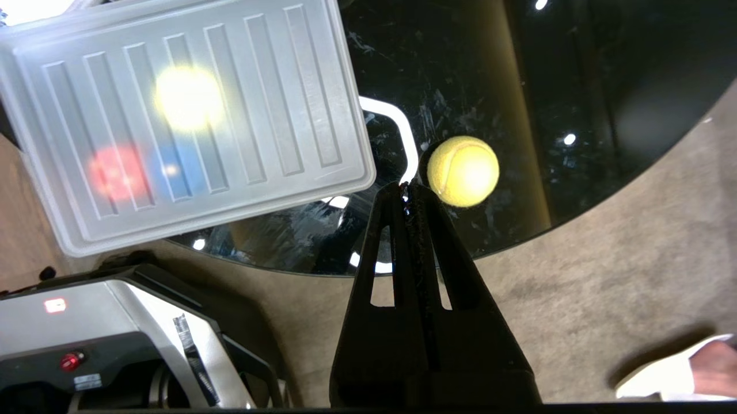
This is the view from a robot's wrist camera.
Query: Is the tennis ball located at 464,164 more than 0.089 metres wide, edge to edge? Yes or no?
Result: no
